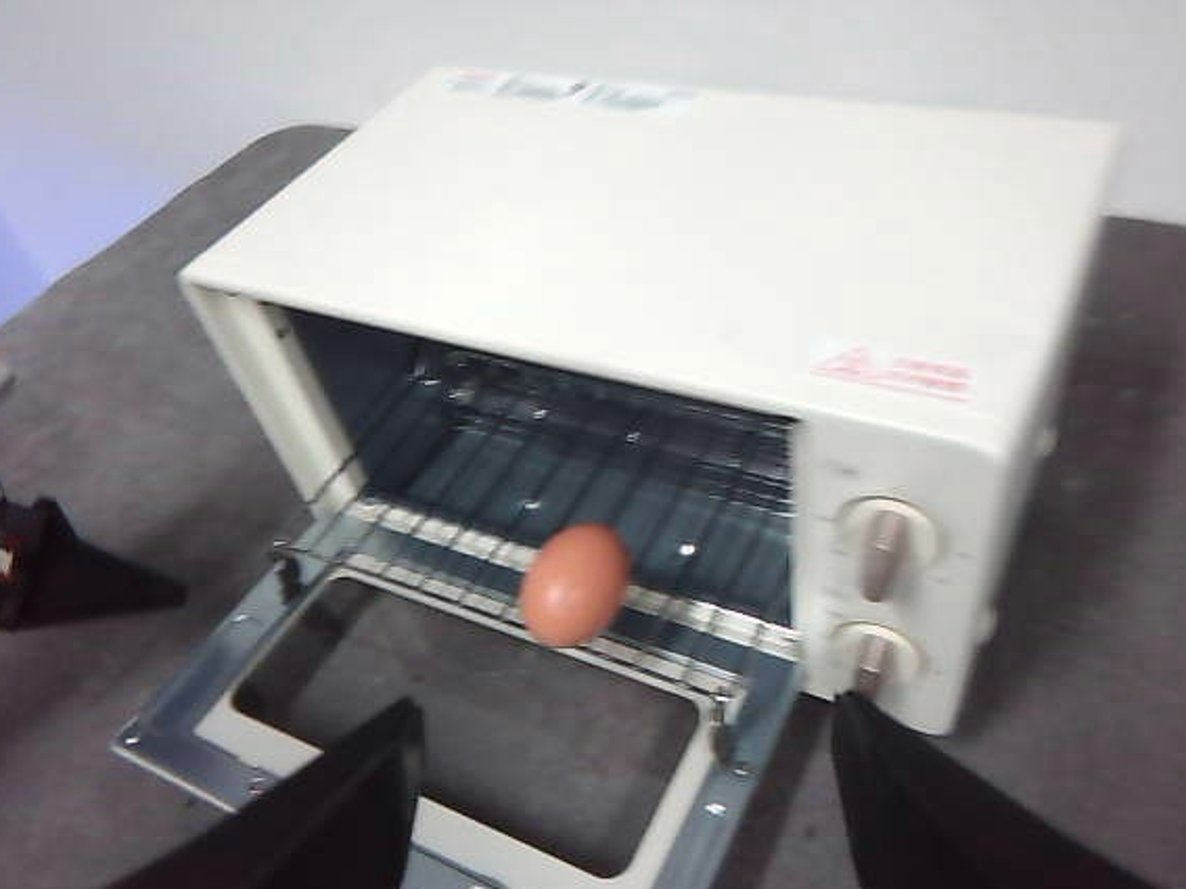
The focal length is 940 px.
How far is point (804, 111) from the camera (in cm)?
43.4
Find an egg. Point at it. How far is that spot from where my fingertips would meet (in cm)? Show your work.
Where the fingertips would meet: pixel (632, 725), depth: about 12.3 cm
Egg: pixel (574, 586), depth: about 41.0 cm
Forward = object depth - fingertip depth = 41.0 - 12.3 = 28.7 cm
Right of the fingertips: about -2.3 cm
Down from the fingertips: about 0.9 cm
Total distance = sqrt(forward^2 + right^2 + down^2) = sqrt(28.7^2 + (-2.3)^2 + 0.9^2) = 28.8 cm
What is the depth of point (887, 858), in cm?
10.0
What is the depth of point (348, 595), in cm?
54.4
